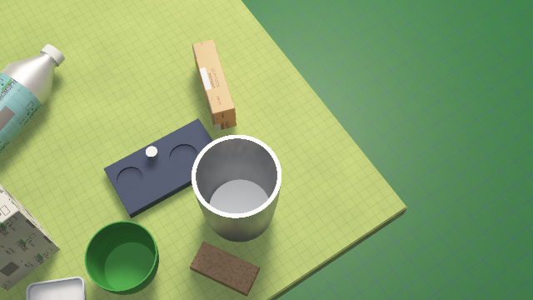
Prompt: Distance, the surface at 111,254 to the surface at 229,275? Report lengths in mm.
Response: 147 mm

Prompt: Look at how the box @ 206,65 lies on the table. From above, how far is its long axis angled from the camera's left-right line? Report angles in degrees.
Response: 74°

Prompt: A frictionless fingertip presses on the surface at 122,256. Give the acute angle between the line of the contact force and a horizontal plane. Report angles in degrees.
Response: 90°

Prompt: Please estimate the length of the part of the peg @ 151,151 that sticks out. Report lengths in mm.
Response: 14 mm

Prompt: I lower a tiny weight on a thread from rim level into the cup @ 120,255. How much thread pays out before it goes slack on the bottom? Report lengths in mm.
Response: 52 mm

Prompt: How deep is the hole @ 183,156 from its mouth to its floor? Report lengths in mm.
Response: 4 mm

